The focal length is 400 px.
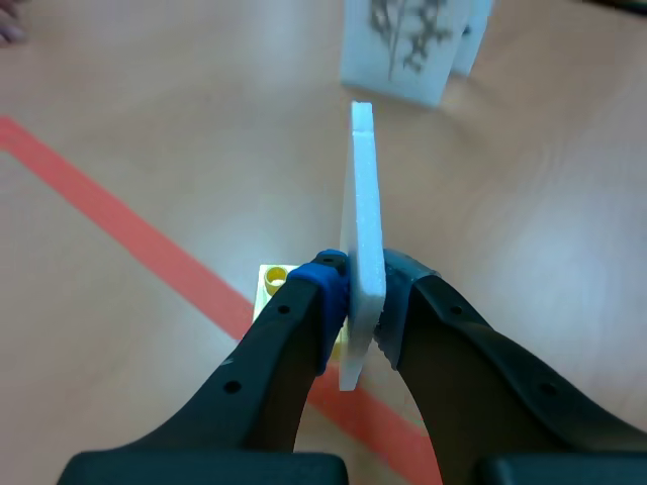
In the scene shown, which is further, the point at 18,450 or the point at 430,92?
the point at 430,92

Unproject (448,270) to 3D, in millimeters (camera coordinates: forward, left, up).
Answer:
(221, -68, -11)

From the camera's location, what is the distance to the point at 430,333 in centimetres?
8.4

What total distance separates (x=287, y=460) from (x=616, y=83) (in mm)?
446

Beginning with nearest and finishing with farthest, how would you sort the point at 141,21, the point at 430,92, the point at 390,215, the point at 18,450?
the point at 18,450
the point at 390,215
the point at 430,92
the point at 141,21

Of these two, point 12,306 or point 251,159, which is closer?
point 12,306

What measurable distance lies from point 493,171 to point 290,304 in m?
0.235

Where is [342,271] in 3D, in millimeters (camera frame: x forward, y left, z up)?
(105, -4, -6)

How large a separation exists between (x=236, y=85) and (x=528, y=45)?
0.291 meters

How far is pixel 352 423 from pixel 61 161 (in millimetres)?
247

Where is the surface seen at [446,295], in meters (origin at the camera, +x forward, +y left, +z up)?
(0.088, -0.026, -0.010)

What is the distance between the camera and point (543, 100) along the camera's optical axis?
33.4 cm

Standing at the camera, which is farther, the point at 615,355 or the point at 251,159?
the point at 251,159

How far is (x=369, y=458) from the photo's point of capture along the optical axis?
16.1 cm

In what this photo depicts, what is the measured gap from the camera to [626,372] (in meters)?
0.190

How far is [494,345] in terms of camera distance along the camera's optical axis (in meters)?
0.069

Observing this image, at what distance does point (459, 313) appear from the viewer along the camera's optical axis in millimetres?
81

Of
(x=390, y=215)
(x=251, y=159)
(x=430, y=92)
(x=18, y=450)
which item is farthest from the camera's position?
(x=430, y=92)

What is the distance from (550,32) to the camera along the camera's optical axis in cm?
41.1

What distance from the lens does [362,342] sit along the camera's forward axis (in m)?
0.101

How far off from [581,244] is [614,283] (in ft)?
0.095

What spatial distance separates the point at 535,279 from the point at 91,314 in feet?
0.768

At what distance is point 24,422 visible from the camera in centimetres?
16.4
